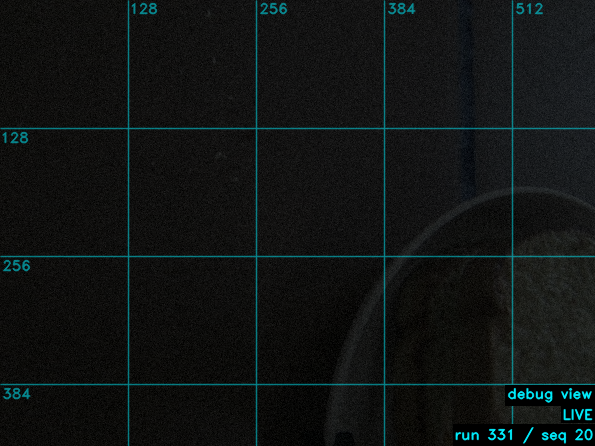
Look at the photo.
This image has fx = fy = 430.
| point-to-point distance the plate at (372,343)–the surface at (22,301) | 5.0 in |
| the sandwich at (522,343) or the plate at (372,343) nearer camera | The sandwich |
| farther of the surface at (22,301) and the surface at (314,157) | The surface at (314,157) |
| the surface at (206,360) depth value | 6.3 in |
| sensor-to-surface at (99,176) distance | 6.0 in |
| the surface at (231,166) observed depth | 6.7 in |
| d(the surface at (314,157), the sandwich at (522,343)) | 4.0 in |
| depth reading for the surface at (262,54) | 7.0 in |
